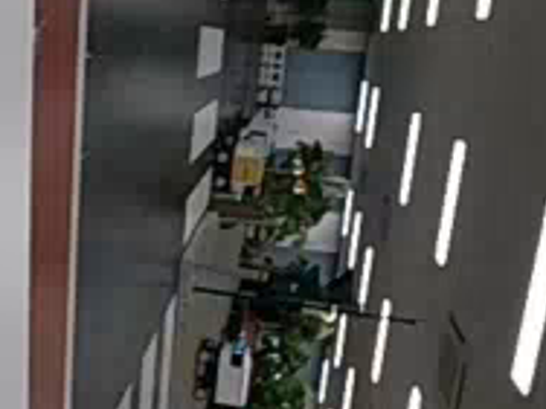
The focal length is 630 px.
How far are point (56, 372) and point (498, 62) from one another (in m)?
4.283

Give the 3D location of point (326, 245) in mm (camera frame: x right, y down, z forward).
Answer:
(720, 571, 9294)

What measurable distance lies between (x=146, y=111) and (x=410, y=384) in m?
4.537

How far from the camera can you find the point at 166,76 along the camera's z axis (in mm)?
4985

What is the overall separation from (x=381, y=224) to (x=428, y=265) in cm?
206.2

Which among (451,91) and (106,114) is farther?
(451,91)

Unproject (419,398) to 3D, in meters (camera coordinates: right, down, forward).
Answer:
(1.448, 1.975, 6.835)

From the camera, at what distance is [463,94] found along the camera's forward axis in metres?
6.457

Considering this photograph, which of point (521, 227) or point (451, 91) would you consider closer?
point (521, 227)

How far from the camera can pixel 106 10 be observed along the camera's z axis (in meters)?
3.401

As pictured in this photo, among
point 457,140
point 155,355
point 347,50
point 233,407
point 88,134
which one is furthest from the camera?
point 347,50

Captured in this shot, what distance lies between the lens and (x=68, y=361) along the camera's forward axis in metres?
3.453

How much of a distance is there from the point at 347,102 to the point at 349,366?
378.9cm

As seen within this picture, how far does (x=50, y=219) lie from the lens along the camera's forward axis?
2981 mm

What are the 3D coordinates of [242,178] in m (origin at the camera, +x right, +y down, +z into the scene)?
(-0.437, -0.354, 8.468)

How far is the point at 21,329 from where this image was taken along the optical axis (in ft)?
1.909

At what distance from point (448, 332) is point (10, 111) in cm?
608.0

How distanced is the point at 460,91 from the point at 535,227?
2525 millimetres

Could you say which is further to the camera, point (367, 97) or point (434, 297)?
point (367, 97)

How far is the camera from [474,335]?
5.480 m

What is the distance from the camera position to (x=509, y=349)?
4742mm

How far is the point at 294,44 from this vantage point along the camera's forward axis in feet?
31.487

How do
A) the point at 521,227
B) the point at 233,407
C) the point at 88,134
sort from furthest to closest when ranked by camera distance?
1. the point at 233,407
2. the point at 521,227
3. the point at 88,134
